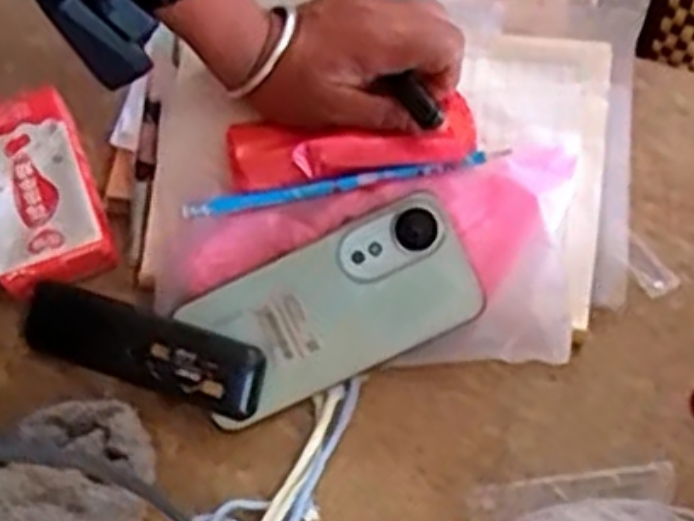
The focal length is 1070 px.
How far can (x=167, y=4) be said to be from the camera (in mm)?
559

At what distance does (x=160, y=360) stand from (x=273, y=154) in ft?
0.417

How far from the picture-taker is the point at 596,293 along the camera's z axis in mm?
615

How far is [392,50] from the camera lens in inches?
23.36

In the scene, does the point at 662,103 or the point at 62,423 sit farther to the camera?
the point at 662,103

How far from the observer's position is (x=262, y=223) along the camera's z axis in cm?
59.6

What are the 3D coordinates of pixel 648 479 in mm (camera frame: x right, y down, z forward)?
(164, 119, 582)

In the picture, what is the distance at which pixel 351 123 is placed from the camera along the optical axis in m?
0.607

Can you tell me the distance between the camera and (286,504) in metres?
0.574

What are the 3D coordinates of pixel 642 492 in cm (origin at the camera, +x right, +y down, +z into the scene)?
(16.0, 12.6, 57.8)

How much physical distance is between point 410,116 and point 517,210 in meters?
0.078

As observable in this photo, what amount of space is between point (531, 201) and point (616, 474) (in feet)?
0.510

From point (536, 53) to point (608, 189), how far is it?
0.092m

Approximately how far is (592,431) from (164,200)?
10.93 inches

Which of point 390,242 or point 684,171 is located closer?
point 390,242

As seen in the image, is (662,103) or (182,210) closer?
(182,210)

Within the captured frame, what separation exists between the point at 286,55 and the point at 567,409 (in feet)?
0.831

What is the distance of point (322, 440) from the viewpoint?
0.588 m

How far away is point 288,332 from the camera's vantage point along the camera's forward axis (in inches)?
23.02

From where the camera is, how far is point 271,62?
61.4 cm

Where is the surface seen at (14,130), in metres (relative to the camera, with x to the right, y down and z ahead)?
(-0.192, -0.075, 0.622)
